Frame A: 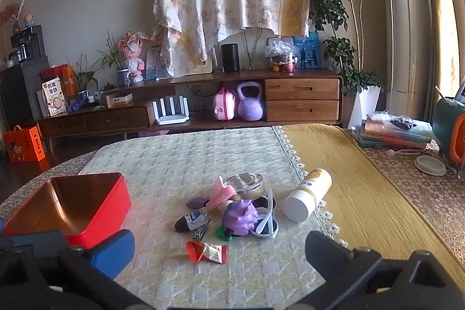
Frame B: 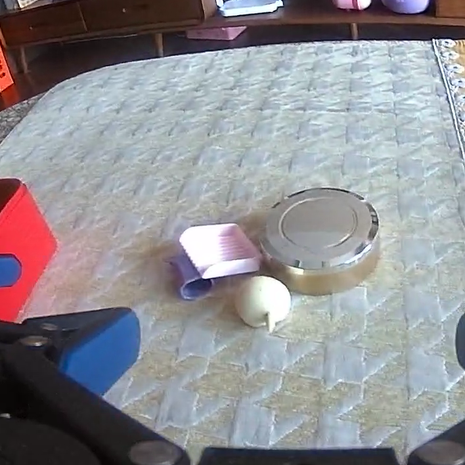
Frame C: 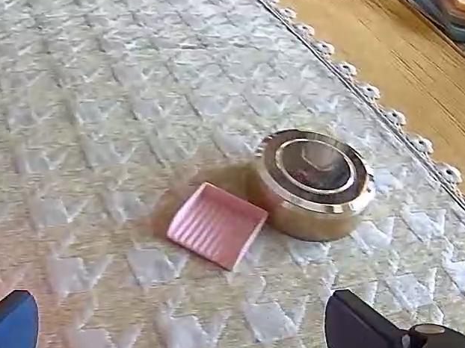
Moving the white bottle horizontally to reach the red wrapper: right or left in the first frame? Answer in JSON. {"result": "left"}
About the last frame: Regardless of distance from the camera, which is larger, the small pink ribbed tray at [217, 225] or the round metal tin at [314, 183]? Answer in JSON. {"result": "round metal tin"}
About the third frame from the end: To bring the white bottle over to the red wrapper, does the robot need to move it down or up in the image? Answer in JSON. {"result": "down"}
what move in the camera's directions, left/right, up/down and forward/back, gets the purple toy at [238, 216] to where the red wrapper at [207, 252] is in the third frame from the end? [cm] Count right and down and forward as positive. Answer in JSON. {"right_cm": -4.1, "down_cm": 4.3, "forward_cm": -2.1}
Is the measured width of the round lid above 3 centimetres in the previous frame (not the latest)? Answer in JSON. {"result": true}
